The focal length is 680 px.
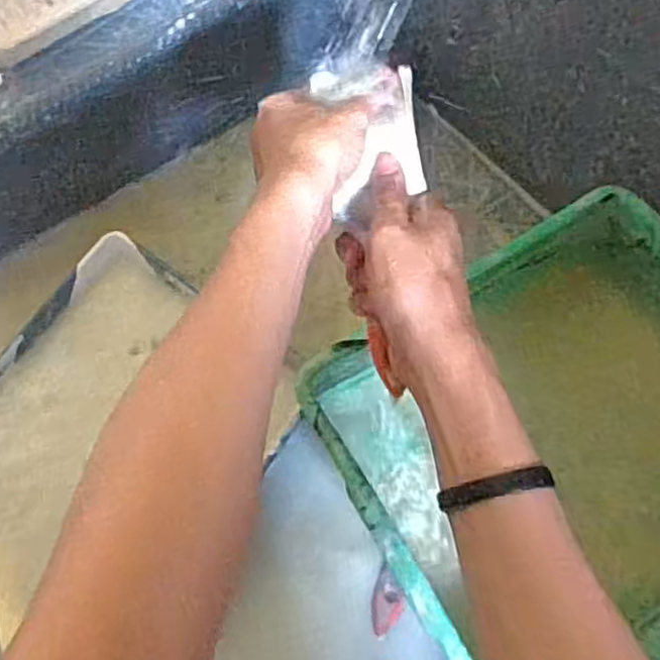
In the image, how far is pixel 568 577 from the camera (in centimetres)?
35.5

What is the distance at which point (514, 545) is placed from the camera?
366 millimetres

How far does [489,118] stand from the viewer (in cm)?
79.3

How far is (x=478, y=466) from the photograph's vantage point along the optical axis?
378 millimetres

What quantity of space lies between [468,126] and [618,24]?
243 mm

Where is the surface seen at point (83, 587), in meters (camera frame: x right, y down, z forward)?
(-0.081, 0.080, 0.232)

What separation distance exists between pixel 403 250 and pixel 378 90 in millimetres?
127

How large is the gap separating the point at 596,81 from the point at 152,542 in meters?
0.604

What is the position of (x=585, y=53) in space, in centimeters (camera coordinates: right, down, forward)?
(23.9, -26.4, 64.8)

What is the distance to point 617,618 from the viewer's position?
13.76 inches

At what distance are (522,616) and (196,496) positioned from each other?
176 millimetres

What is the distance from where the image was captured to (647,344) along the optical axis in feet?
2.406

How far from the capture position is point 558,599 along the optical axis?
0.354 metres

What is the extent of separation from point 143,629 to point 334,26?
2.174 ft

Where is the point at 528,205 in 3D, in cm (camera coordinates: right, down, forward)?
(23.1, -15.6, 84.4)

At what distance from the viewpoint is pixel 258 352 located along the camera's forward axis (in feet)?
1.067

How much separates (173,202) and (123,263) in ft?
0.465

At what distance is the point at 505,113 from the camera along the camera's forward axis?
0.772 m
